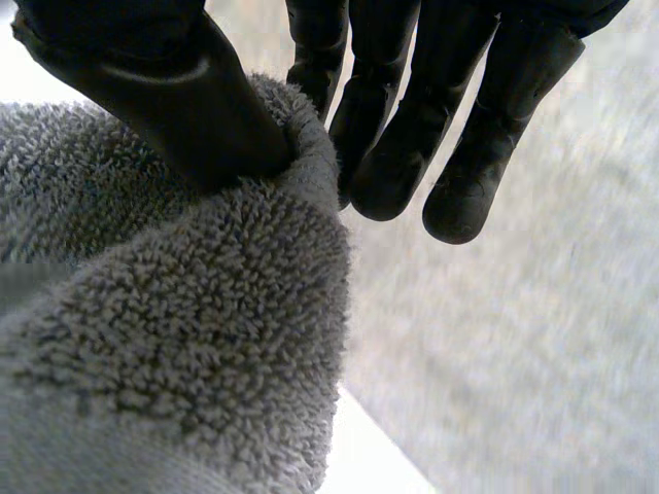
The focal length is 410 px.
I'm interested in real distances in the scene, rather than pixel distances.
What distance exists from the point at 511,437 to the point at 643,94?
1.801 ft

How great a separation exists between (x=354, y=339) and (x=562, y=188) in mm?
420

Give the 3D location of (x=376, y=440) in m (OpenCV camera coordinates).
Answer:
(0.087, 0.342, 0.698)

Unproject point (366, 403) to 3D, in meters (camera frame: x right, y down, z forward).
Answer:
(0.073, 0.293, 0.739)

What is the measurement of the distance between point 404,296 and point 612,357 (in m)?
0.317

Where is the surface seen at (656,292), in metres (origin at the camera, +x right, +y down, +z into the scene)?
(0.467, 0.070, 0.567)

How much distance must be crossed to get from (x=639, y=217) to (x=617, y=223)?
0.092ft

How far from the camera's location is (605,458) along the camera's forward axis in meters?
0.600

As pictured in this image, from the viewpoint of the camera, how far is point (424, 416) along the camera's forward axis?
0.700m

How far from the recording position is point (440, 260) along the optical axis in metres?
0.680

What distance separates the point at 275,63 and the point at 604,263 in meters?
0.661

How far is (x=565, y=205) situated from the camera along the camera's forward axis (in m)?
0.605

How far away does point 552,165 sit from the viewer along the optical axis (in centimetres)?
61.1

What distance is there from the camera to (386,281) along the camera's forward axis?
0.716 meters

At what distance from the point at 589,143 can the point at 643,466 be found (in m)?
0.475

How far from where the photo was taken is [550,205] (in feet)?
2.014

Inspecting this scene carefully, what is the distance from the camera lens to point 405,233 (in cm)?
70.0

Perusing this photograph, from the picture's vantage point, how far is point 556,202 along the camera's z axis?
2.002 feet
